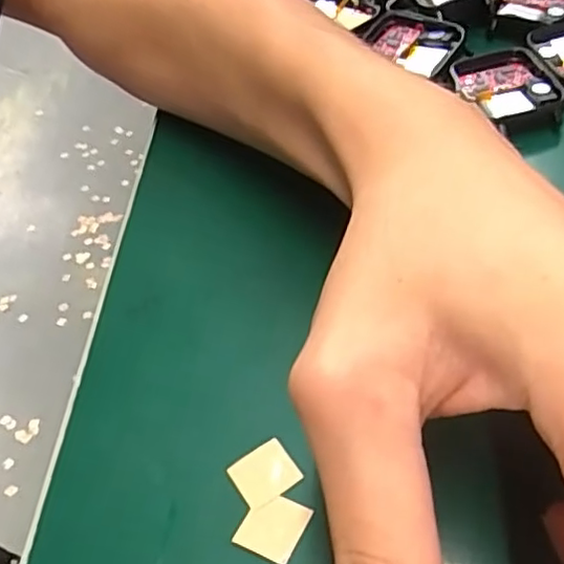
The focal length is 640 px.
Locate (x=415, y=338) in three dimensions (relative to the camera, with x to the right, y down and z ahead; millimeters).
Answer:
(26, 11, 120)

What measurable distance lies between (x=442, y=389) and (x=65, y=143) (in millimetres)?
1619

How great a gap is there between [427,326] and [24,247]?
137.4cm

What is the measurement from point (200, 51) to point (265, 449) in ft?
0.45

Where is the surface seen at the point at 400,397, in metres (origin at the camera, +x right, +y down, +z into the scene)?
(0.022, 0.022, 0.117)

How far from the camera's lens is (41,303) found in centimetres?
127.5

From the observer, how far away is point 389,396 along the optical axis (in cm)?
11.7

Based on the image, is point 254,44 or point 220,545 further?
point 254,44

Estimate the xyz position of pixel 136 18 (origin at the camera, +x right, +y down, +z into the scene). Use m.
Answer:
(-0.052, -0.097, 0.255)

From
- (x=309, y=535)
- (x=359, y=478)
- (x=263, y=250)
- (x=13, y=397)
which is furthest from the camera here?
(x=13, y=397)

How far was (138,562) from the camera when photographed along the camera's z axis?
0.16 metres

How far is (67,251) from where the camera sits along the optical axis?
1362 mm

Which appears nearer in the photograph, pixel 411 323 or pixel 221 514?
pixel 411 323

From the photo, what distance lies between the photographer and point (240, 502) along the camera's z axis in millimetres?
165

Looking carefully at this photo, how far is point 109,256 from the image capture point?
1306 mm

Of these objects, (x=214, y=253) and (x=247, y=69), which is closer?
(x=247, y=69)

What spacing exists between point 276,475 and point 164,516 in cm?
3.0

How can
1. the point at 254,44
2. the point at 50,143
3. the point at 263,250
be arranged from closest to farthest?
the point at 254,44 < the point at 263,250 < the point at 50,143

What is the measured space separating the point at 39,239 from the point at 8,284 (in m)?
0.12

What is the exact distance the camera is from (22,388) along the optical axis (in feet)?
3.75

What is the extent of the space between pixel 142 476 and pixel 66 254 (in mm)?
1241

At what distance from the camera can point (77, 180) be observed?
1.52 metres

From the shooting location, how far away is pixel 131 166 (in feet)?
4.96
